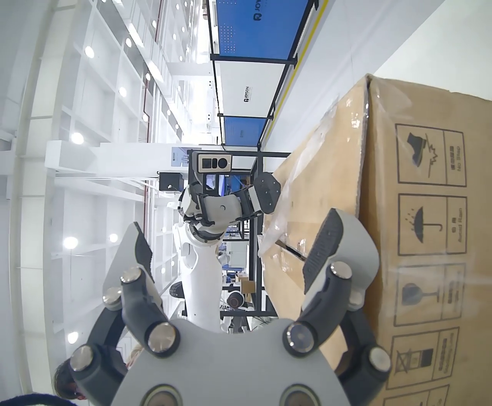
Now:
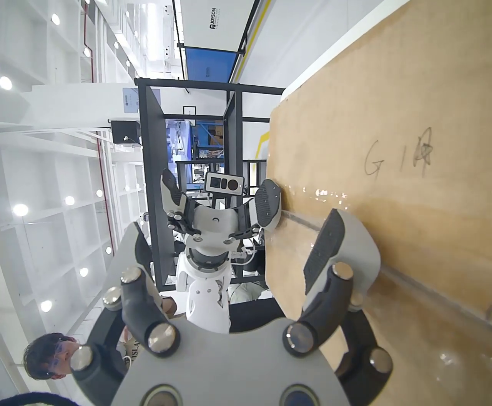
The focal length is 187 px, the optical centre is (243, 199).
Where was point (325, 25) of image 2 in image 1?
[336, 97]
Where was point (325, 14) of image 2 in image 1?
[336, 88]
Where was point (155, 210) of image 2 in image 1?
hidden
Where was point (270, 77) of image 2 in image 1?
[293, 136]
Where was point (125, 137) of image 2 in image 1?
[169, 186]
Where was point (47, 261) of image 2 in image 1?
[83, 293]
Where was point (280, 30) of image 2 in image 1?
[300, 100]
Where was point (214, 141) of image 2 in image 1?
hidden
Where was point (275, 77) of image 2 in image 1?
[297, 137]
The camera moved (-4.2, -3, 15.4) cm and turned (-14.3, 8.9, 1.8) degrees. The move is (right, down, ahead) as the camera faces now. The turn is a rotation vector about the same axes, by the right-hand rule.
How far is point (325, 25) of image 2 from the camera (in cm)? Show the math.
Same point in image 1: (336, 97)
Lens distortion: too large to triangulate
Estimated depth ≈ 118.1 cm
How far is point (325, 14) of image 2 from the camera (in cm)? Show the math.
Same point in image 1: (336, 88)
Lens distortion: too large to triangulate
Estimated depth ≈ 116.2 cm
